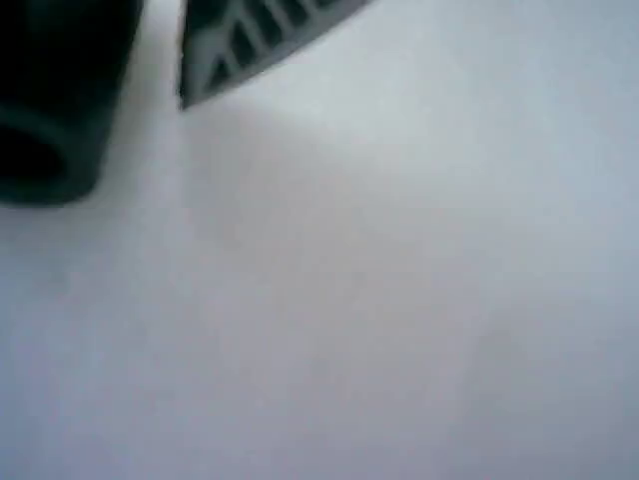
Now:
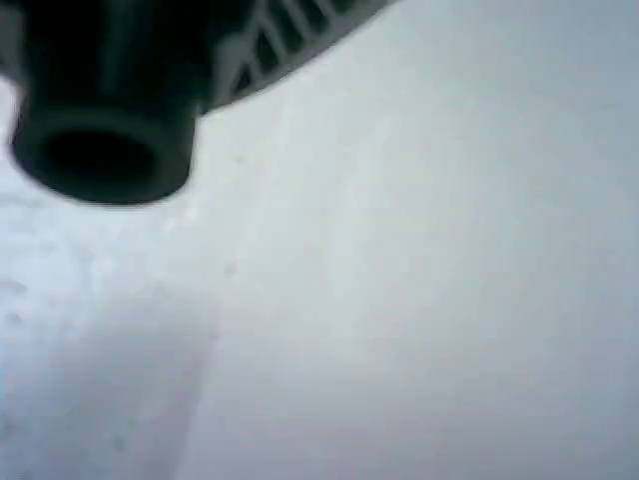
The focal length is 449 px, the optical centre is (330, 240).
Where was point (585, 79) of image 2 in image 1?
out of view
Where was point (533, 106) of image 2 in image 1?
out of view
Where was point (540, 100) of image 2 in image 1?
out of view
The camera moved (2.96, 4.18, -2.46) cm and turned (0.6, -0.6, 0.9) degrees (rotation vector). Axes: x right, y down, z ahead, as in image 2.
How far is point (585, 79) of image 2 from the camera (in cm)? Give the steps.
Same point in image 1: out of view, so can't triangulate
Estimated depth ≈ 15.4 cm
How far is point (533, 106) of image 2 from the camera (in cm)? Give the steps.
Same point in image 1: out of view, so can't triangulate
Estimated depth ≈ 15.8 cm
